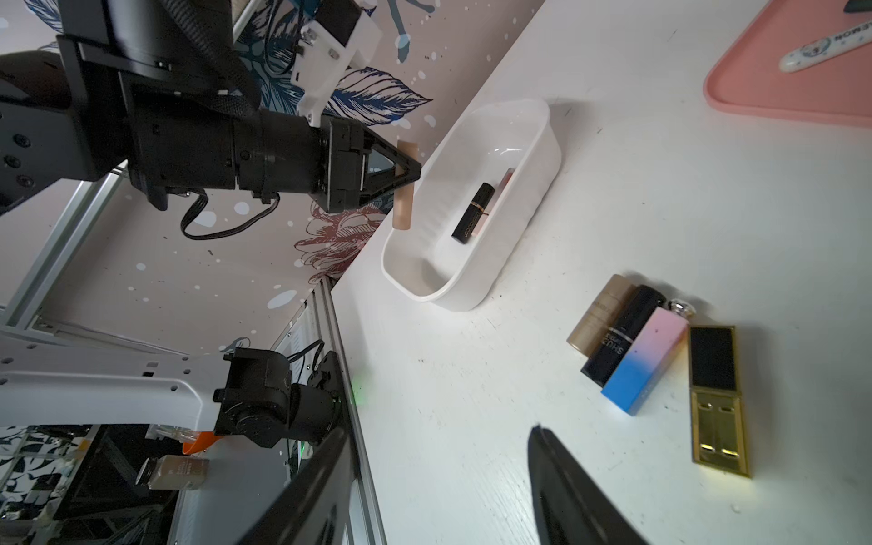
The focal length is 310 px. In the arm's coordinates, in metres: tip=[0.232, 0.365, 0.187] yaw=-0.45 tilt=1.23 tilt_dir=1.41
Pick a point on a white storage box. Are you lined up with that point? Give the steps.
White storage box: pixel (501, 137)
Going straight down, the gripper lands at: (607, 490)
Gap right in the image: about -0.009 m
Gap up in the image: about 0.370 m
Image right, in the arm's axes = (cos(yaw), sin(yaw)) = (cos(-0.45), sin(-0.45)) = (0.900, -0.435)
Image up, in the arm's axes = (-sin(yaw), cos(yaw)) = (0.435, 0.900)
Move = gap right * image right + gap up * image up = -0.009 * (0.900, -0.435) + 0.370 * (0.435, 0.900) = (0.153, 0.337) m
Target = tip + move = (0.232, 0.365) + (0.153, 0.337) = (0.385, 0.702) m
Length of the move = sqrt(0.153^2 + 0.337^2) = 0.370 m
Lined up (within 0.02 m)? 0.370 >= 0.02, so no
